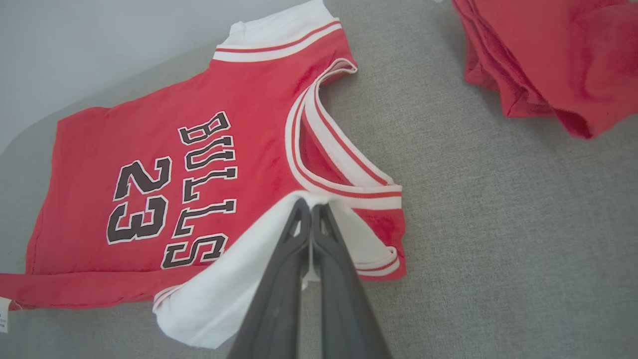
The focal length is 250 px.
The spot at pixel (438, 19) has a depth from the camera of 240 millimetres.
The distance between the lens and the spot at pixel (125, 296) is 219 millimetres.
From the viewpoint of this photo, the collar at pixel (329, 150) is 196 millimetres away.
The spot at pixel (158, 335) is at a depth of 209 millimetres.
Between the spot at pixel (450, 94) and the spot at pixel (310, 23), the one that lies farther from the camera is the spot at pixel (310, 23).
